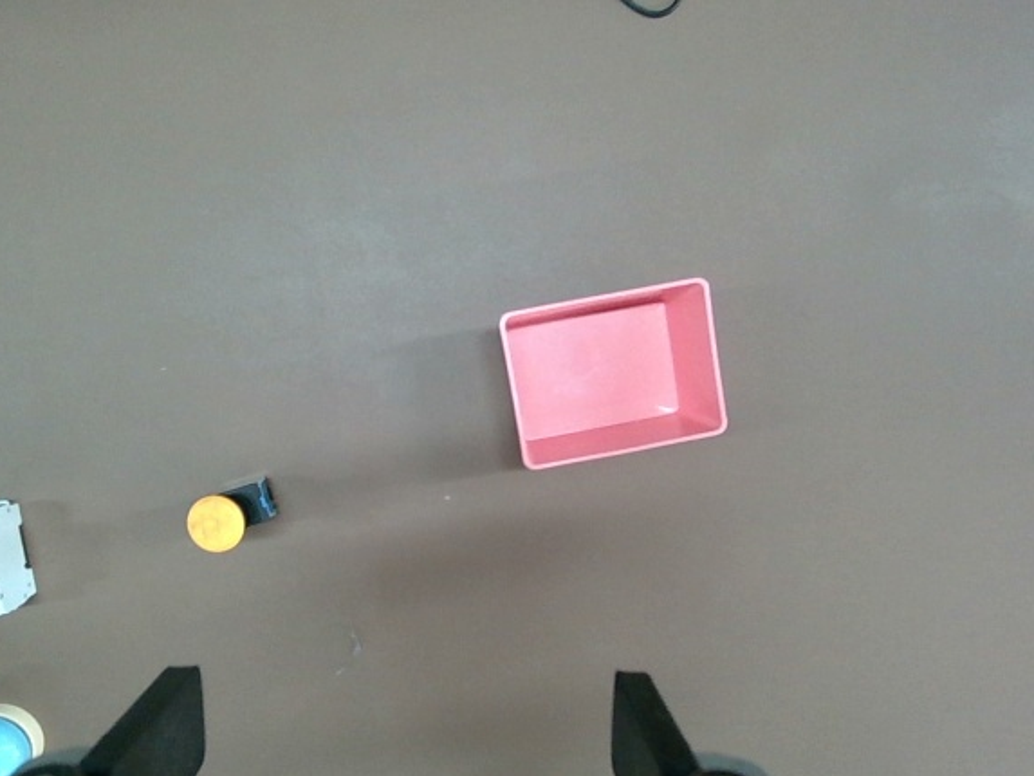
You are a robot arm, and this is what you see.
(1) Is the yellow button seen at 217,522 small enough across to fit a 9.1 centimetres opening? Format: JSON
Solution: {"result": true}
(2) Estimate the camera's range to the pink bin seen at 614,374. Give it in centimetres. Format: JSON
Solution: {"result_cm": 54.4}
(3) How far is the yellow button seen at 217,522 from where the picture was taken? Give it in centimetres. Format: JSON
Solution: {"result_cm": 45.4}
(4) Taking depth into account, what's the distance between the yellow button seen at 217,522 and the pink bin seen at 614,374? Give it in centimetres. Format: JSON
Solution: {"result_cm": 31.0}
